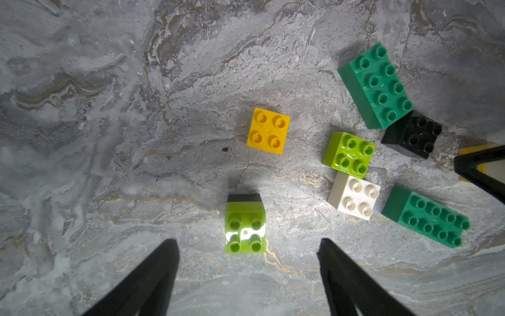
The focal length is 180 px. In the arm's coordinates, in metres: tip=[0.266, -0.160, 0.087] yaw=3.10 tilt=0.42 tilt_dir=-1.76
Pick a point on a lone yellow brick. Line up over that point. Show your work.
Lone yellow brick: pixel (269, 130)
Spot straight below the gripper: (246, 222)
Error right in the picture ~ 0.021 m
Error up in the picture ~ 0.064 m
Picture right, in the arm's axes = (cos(yaw), sin(yaw)) = (cos(3.10), sin(3.10)) = (-0.999, 0.042)
Picture up, in the arm's axes = (-sin(yaw), cos(yaw)) = (-0.042, -0.999)
Move = error right * picture right + error up * picture up = 0.021 * (-0.999, 0.042) + 0.064 * (-0.042, -0.999) = (-0.024, -0.063) m
Goal = tip + move = (0.266, -0.160) + (-0.024, -0.063) = (0.242, -0.223) m
Distance to move = sqrt((-0.024)**2 + (-0.063)**2) = 0.067 m
Lined up before the move (within 0.02 m)? 0.067 >= 0.02, so no
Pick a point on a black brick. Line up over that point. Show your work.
Black brick: pixel (413, 134)
Spot straight below the gripper: (246, 222)
Error right in the picture ~ 0.148 m
Error up in the picture ~ 0.061 m
Picture right, in the arm's axes = (cos(yaw), sin(yaw)) = (cos(3.10), sin(3.10)) = (-0.999, 0.042)
Picture up, in the arm's axes = (-sin(yaw), cos(yaw)) = (-0.042, -0.999)
Move = error right * picture right + error up * picture up = 0.148 * (-0.999, 0.042) + 0.061 * (-0.042, -0.999) = (-0.150, -0.055) m
Goal = tip + move = (0.266, -0.160) + (-0.150, -0.055) = (0.116, -0.215) m
Distance to move = sqrt((-0.150)**2 + (-0.055)**2) = 0.160 m
Lined up before the move (within 0.02 m)? 0.160 >= 0.02, so no
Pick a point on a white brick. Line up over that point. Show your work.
White brick: pixel (354, 195)
Spot straight below the gripper: (246, 222)
Error right in the picture ~ 0.100 m
Error up in the picture ~ 0.009 m
Picture right, in the arm's axes = (cos(yaw), sin(yaw)) = (cos(3.10), sin(3.10)) = (-0.999, 0.042)
Picture up, in the arm's axes = (-sin(yaw), cos(yaw)) = (-0.042, -0.999)
Move = error right * picture right + error up * picture up = 0.100 * (-0.999, 0.042) + 0.009 * (-0.042, -0.999) = (-0.100, -0.005) m
Goal = tip + move = (0.266, -0.160) + (-0.100, -0.005) = (0.166, -0.165) m
Distance to move = sqrt((-0.100)**2 + (-0.005)**2) = 0.100 m
Lined up before the move (within 0.02 m)? 0.100 >= 0.02, so no
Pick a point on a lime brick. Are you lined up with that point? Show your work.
Lime brick: pixel (348, 154)
Spot straight below the gripper: (246, 222)
Error right in the picture ~ 0.092 m
Error up in the picture ~ 0.045 m
Picture right, in the arm's axes = (cos(yaw), sin(yaw)) = (cos(3.10), sin(3.10)) = (-0.999, 0.042)
Picture up, in the arm's axes = (-sin(yaw), cos(yaw)) = (-0.042, -0.999)
Move = error right * picture right + error up * picture up = 0.092 * (-0.999, 0.042) + 0.045 * (-0.042, -0.999) = (-0.094, -0.041) m
Goal = tip + move = (0.266, -0.160) + (-0.094, -0.041) = (0.172, -0.201) m
Distance to move = sqrt((-0.094)**2 + (-0.041)**2) = 0.103 m
Lined up (within 0.02 m)? 0.103 >= 0.02, so no
